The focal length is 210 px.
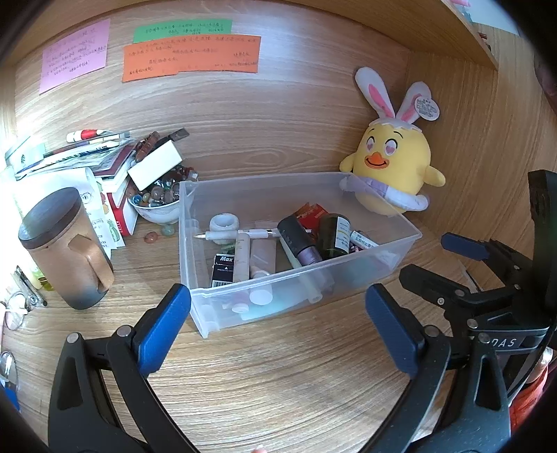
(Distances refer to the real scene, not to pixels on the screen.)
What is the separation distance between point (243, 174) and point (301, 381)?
1.061 ft

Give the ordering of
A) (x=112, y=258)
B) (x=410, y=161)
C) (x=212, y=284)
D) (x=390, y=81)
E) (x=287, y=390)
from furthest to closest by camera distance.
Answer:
(x=390, y=81)
(x=410, y=161)
(x=112, y=258)
(x=212, y=284)
(x=287, y=390)

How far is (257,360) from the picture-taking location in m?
0.163

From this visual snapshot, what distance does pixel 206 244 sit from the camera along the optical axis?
0.266m

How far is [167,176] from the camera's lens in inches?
10.62

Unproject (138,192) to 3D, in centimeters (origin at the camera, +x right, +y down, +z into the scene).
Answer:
(-18.7, -4.4, 24.0)

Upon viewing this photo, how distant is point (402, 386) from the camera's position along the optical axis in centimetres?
13.9

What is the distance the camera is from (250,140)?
335 millimetres

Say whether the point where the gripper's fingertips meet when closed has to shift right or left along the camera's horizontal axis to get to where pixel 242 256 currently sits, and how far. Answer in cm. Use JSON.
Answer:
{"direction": "left", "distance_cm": 3.6}

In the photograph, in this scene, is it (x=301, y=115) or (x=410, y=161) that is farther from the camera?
(x=301, y=115)

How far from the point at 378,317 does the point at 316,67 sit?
1.203ft

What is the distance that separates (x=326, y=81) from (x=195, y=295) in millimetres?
371

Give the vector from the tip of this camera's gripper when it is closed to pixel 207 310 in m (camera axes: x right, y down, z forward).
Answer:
(-0.053, 0.029, 0.015)

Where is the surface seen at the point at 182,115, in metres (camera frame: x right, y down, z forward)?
(-0.145, -0.166, 0.270)

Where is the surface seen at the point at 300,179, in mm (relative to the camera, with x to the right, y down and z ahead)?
(31, -64, 296)

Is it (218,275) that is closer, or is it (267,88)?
(218,275)

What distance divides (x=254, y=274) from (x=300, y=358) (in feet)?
0.302

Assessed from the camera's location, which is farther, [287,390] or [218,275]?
[218,275]

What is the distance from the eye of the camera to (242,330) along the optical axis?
0.610 feet

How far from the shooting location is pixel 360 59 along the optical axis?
0.933ft

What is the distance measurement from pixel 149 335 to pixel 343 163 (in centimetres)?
42.6

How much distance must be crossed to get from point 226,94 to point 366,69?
0.813 ft

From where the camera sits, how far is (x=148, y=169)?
0.759 ft

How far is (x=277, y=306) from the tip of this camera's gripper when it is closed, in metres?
0.068

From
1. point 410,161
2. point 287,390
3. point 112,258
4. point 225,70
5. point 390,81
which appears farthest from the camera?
point 390,81

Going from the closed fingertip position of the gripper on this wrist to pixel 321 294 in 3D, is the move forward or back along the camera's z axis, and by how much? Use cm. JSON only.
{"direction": "forward", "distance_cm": 7.4}

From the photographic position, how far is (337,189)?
1.091ft
